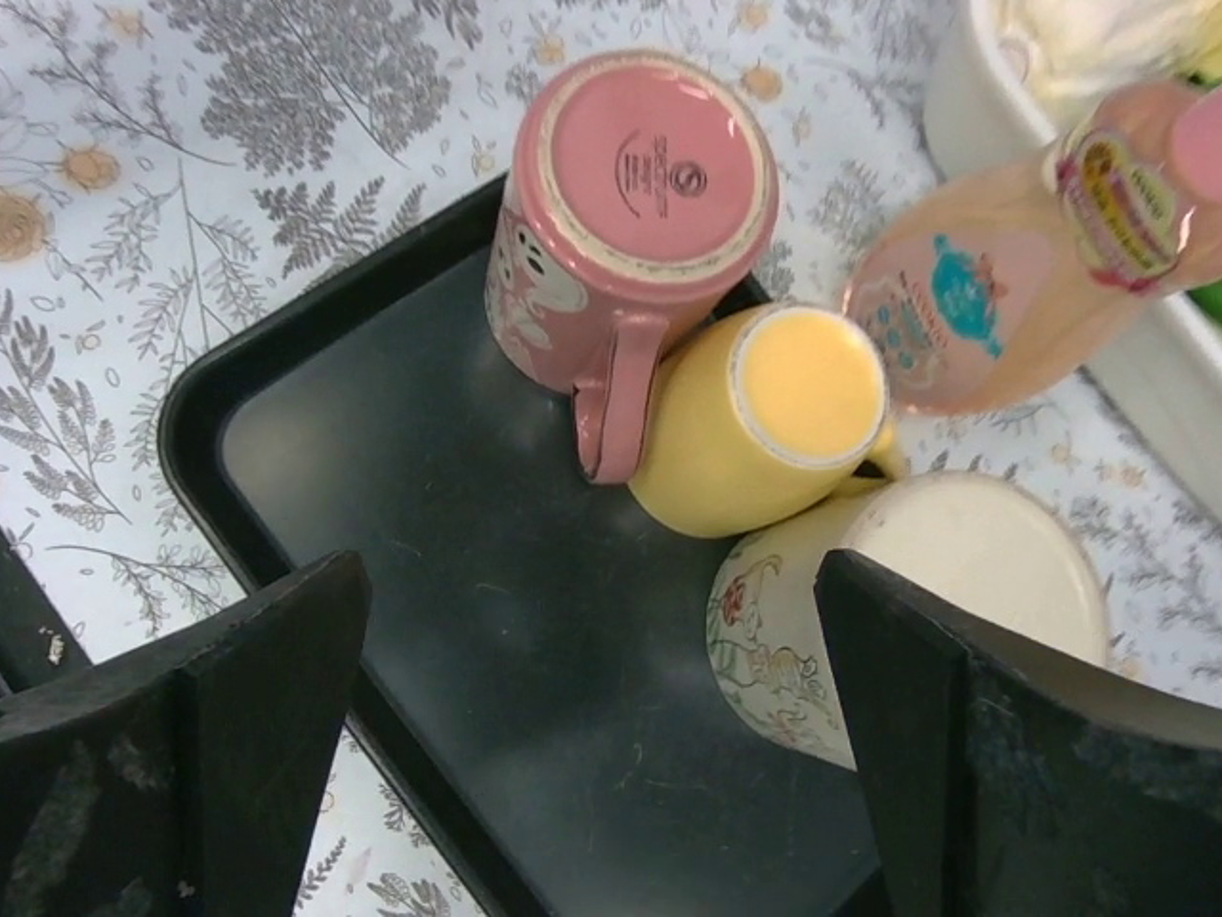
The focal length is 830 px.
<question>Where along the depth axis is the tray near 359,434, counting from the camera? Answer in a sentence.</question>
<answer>From the lens, the tray near 359,434 is about 0.336 m away.</answer>
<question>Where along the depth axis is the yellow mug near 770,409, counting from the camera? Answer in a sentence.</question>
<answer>From the lens, the yellow mug near 770,409 is about 0.262 m away.</answer>
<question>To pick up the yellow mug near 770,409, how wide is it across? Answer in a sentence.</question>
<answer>Edge to edge, the yellow mug near 770,409 spans 0.093 m.</answer>
